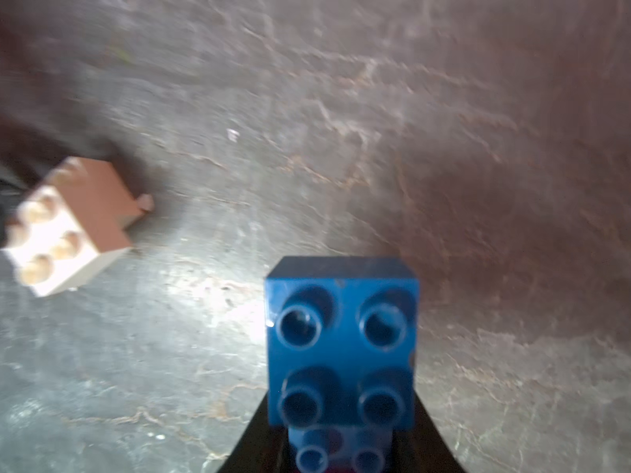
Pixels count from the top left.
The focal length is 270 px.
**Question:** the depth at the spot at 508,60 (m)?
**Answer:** 0.120

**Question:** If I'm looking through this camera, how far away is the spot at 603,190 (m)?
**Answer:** 0.122

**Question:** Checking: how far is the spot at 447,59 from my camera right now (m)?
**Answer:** 0.124

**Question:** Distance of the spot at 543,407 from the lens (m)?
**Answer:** 0.138

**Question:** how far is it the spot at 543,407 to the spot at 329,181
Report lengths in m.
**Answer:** 0.164

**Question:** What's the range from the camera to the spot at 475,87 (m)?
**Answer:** 0.124

